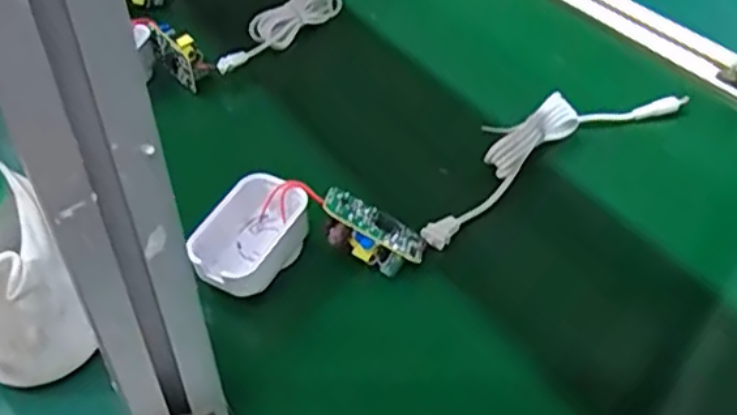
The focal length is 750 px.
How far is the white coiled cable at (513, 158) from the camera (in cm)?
48.0
